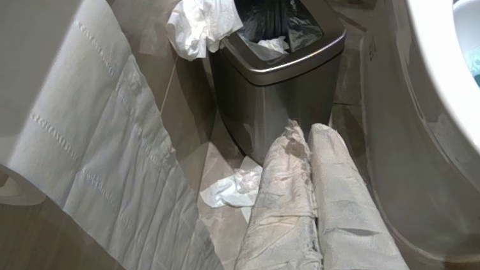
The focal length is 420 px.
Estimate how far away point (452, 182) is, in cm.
48.5
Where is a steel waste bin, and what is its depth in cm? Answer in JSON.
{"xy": [274, 66], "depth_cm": 59.6}
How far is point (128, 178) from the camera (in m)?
0.258
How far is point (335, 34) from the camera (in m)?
0.630
